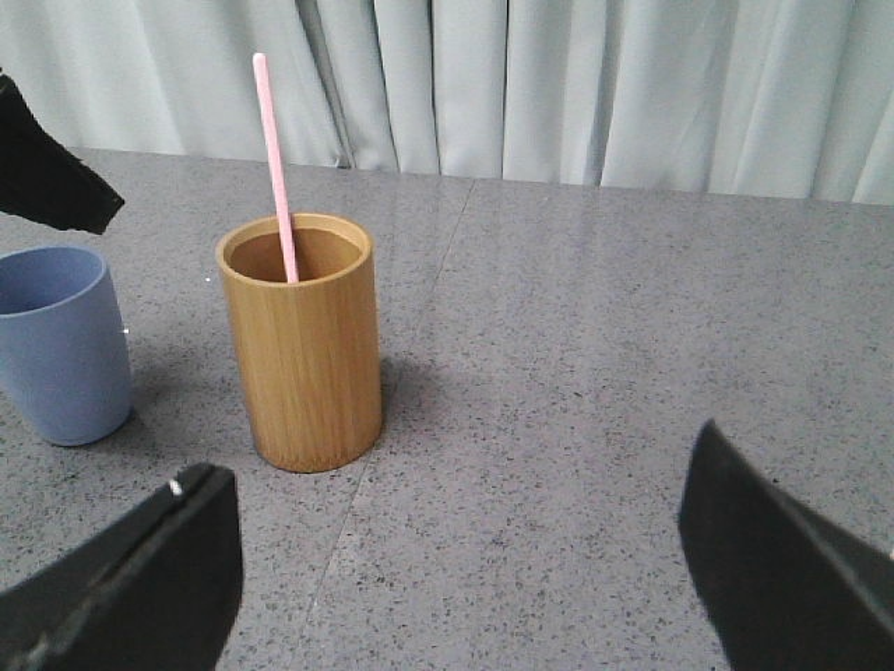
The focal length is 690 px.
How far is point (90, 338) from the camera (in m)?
0.39
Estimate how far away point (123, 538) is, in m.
0.09
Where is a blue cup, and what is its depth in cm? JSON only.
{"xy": [63, 345], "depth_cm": 37.7}
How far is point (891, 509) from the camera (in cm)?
38.4
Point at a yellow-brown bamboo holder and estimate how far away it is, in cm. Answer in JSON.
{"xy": [305, 336], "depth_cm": 34.9}
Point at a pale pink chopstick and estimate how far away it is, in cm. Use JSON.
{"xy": [261, 77], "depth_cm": 35.1}
